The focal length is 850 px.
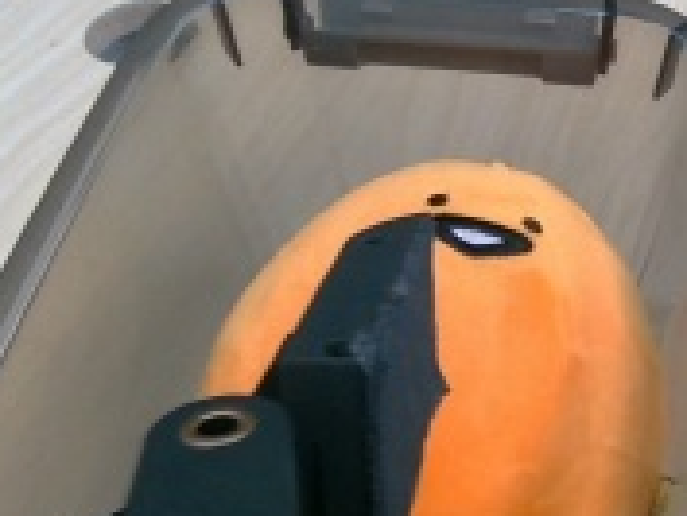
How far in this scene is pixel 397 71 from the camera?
10.42 inches

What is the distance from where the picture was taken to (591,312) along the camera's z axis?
0.211m

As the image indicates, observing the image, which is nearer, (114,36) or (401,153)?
(401,153)

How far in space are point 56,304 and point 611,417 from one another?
0.131m

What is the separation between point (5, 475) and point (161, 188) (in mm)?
87

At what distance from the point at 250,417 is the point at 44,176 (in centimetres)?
35.1

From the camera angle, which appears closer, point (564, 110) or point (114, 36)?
point (564, 110)

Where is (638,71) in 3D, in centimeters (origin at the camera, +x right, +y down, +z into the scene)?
(8.6, -5.5, 23.5)

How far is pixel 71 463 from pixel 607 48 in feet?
0.578

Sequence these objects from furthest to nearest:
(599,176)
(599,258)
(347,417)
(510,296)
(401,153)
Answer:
(401,153) > (599,176) > (599,258) > (510,296) > (347,417)

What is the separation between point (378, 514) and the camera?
0.077m

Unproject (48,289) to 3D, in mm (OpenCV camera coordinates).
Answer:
(-62, 6, 201)

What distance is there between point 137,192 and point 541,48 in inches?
4.71

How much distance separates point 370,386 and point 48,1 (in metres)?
0.449

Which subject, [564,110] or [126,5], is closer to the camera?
[564,110]

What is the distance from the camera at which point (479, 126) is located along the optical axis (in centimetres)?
27.4

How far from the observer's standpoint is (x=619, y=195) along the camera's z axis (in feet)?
0.878

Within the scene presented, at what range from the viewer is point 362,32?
258 millimetres

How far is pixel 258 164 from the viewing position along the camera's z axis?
28.8 cm

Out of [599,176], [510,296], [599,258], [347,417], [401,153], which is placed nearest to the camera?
[347,417]

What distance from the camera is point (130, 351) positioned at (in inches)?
9.23

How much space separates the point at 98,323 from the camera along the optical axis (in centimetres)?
22.0

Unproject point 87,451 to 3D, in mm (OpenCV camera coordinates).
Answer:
(-58, 45, 216)
